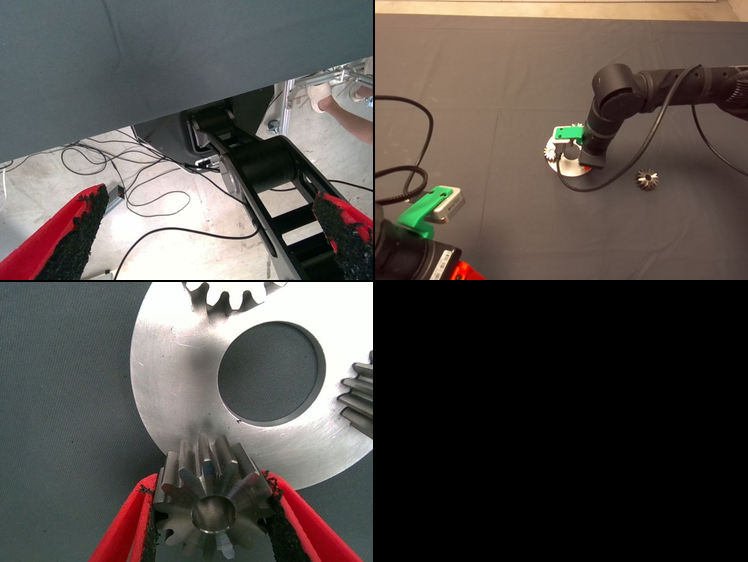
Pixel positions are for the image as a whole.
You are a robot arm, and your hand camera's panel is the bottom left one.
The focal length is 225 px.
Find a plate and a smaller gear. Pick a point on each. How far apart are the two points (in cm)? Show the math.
Plate: at (175, 399), depth ≈ 11.4 cm
Smaller gear: at (211, 507), depth ≈ 8.2 cm
Offset in the image plane ≈ 4.5 cm
Depth offset = 11.4 − 8.2 = 3.2 cm
Distance = √(offset in the image plane² + depth offset²) = √(4.5² + 3.2²) = 5.5 cm
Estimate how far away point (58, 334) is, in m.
0.113
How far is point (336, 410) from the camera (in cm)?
11.1
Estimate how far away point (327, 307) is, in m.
0.095
